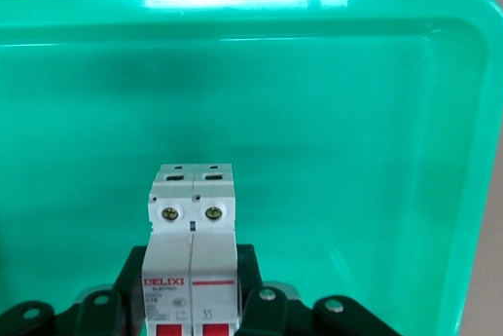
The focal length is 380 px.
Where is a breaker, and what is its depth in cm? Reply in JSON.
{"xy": [190, 280], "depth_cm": 13.9}
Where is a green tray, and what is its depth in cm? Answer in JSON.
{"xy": [349, 102], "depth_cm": 22.0}
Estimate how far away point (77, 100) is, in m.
0.216
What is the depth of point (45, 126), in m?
0.220
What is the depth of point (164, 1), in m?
0.170
